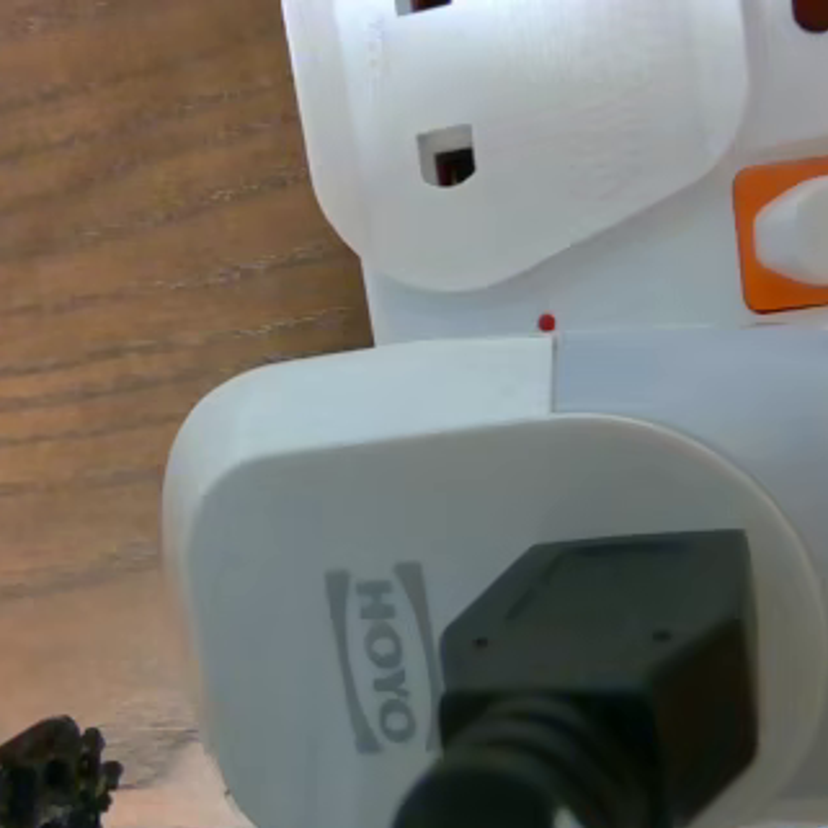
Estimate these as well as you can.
Q: Relative to the hand, does the white adapter at pixel <628, 176> fall on the left or right? Reply in plain English.
A: The lateral correction needed for the white adapter at pixel <628, 176> is to the right.
Q: How far forward along the approach axis does the white adapter at pixel <628, 176> sit relative to the gripper's fingertips? Reply in plain English.
A: The remaining forward travel before the fingers are even with the white adapter at pixel <628, 176> is 19 mm.
Q: What's the image-vertical offset of the white adapter at pixel <628, 176> from the gripper's line in the wrist camera? Reply in plain English.
A: The TCP, moving up or down in the tool frame to center on the white adapter at pixel <628, 176>, needs to go 62 mm up.
